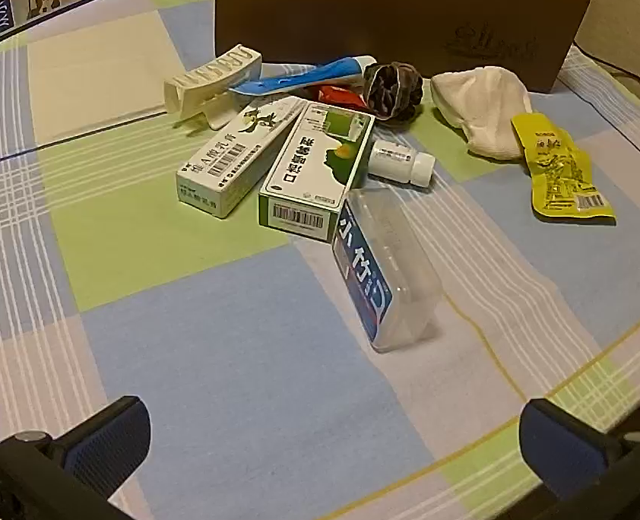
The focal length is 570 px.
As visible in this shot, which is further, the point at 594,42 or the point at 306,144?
the point at 594,42

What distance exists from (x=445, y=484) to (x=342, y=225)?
0.174m

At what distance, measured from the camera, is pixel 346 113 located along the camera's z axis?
0.429 m

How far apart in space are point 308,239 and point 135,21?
0.344 metres

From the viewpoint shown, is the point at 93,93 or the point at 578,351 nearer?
the point at 578,351

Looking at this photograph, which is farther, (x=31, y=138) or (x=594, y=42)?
(x=594, y=42)

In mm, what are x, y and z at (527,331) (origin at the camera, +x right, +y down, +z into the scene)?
(143, 49, 371)

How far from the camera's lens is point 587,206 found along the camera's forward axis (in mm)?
433

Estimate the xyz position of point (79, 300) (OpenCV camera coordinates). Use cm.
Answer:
(-15.7, 2.6, 34.6)

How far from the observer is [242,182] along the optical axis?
39.5cm

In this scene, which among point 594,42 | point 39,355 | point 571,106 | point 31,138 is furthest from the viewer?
point 594,42

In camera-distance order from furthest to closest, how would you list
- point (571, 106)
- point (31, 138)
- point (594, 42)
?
1. point (594, 42)
2. point (571, 106)
3. point (31, 138)

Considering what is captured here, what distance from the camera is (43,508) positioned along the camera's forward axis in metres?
0.071

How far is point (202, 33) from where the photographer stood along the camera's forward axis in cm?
54.1

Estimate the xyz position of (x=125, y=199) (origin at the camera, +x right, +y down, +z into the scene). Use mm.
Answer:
(-143, -45, 398)

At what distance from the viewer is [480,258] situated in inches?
16.06

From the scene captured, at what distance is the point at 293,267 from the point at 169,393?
0.118m

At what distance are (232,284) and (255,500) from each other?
5.55 inches

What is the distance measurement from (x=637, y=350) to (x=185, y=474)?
0.321 meters

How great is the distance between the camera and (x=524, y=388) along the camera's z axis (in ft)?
1.122

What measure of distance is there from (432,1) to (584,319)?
12.08 inches

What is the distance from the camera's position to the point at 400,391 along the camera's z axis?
33.5 centimetres

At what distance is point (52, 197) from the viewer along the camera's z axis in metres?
0.394
